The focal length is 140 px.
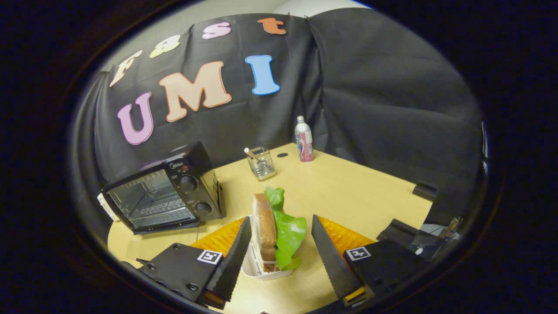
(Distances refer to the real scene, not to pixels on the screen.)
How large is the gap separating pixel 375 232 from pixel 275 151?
68.3 cm

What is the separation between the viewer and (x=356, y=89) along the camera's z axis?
0.64m

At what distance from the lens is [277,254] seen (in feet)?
0.35

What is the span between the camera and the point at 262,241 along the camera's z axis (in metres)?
0.11

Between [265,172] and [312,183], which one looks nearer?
[312,183]

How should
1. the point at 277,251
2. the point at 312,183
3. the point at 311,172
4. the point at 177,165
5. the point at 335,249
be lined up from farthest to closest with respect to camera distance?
the point at 311,172, the point at 312,183, the point at 177,165, the point at 277,251, the point at 335,249

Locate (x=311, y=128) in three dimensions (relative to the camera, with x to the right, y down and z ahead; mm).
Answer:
(205, -270, 935)

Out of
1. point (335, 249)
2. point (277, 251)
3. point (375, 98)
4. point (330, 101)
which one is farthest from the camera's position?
point (330, 101)

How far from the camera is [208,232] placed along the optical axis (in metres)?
0.26

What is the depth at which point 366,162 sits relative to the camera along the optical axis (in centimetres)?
79.8

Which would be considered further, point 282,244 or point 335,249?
point 282,244

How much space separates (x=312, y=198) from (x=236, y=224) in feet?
0.80

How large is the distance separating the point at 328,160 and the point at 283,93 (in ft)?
1.75

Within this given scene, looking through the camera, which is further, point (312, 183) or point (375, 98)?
point (375, 98)

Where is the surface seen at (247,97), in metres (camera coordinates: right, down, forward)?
(-0.186, -0.407, 0.678)

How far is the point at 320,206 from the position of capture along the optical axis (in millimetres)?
298

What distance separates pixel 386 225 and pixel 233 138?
764 millimetres

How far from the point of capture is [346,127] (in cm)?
82.8

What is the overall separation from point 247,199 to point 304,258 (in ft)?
0.81

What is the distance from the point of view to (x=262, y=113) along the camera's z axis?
2.459 ft

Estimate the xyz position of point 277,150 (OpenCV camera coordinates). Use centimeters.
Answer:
(-2.8, -8.1, 82.0)

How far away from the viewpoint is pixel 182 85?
0.50 metres

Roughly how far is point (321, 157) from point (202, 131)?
606 millimetres
